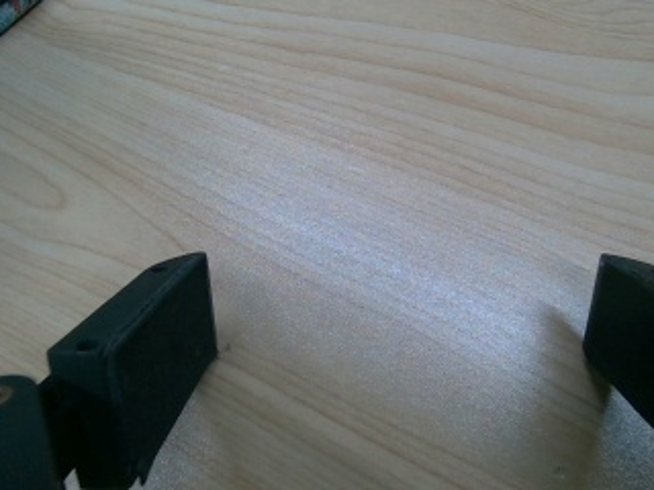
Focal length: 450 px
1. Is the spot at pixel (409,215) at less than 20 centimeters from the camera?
yes
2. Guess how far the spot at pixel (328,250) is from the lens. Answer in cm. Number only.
11.2
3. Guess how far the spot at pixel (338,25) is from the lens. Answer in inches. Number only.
6.0
